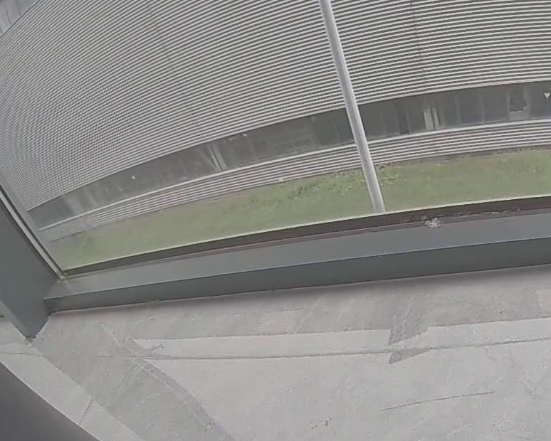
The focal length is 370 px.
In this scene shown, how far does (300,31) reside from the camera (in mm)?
508

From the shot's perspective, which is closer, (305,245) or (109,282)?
(305,245)

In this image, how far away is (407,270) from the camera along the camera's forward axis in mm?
463

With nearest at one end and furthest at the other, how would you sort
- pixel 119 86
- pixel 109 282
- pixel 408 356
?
pixel 408 356 < pixel 119 86 < pixel 109 282

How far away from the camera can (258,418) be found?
0.39 m

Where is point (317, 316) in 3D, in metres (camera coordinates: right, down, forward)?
(0.052, 0.126, 0.485)

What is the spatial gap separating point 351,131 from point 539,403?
1.485 feet

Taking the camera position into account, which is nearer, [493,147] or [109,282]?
[493,147]

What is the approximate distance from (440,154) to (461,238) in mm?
147

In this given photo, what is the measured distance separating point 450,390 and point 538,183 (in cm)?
31.7

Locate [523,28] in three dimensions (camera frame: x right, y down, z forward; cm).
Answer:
(29.0, -26.3, 37.9)

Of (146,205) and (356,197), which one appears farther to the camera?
(146,205)

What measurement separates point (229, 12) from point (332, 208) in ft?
1.06

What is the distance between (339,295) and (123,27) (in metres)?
0.53

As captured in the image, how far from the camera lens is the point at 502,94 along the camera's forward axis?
0.43 m

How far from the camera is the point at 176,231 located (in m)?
0.70

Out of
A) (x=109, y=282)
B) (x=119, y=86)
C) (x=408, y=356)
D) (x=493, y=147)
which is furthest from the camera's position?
(x=109, y=282)

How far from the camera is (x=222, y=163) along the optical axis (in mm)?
665

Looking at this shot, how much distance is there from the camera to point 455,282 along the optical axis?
42.8cm

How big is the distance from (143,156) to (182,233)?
14.8 cm

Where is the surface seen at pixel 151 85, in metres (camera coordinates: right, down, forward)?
(-0.193, -0.201, 0.575)

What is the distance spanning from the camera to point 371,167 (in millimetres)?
561

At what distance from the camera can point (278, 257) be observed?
0.56m
